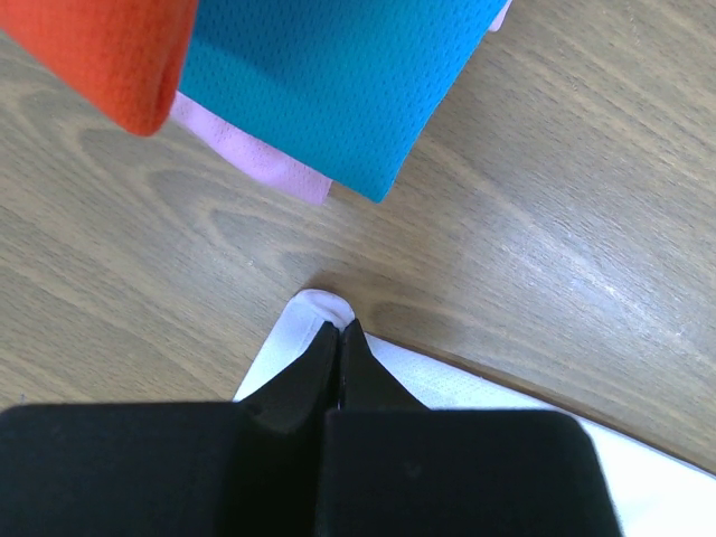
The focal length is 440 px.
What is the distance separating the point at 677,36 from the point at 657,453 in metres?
0.138

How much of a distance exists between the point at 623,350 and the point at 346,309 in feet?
0.316

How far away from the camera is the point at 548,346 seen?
0.494ft

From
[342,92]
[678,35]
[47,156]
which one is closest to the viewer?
[342,92]

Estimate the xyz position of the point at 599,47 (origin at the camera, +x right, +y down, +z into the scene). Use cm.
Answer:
(7.0, -6.6, 12.7)

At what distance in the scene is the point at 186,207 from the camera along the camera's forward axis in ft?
0.483

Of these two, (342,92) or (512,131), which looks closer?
(342,92)

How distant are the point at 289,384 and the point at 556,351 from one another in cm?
10.3

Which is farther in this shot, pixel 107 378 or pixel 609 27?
pixel 107 378

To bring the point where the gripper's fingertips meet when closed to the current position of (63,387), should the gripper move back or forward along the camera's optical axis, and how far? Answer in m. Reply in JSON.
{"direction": "forward", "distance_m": 0.019}

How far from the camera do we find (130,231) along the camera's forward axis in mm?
151

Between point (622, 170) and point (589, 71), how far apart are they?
0.032m

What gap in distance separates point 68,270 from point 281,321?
3.14 inches

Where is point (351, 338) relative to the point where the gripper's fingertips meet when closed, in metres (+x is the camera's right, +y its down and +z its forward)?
(0.004, -0.001, -0.027)

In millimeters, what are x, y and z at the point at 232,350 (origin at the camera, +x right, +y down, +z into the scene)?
(-47, 28, 159)

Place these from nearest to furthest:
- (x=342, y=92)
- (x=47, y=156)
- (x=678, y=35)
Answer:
(x=342, y=92), (x=678, y=35), (x=47, y=156)

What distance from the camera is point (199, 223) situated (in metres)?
0.148

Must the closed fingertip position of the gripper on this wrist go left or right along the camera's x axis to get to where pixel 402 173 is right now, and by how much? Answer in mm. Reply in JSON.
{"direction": "right", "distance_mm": 20}

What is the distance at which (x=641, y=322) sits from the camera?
0.146 meters

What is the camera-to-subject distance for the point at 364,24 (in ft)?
0.229

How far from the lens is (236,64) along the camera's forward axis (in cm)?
7.8

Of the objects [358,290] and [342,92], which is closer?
[342,92]

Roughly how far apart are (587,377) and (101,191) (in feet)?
0.591

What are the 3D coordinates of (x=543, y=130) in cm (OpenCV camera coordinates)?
(5.6, -4.4, 13.3)

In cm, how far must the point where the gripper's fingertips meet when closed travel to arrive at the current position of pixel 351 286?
1.5

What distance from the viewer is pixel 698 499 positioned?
15.9 cm

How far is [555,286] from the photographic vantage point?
5.72 inches
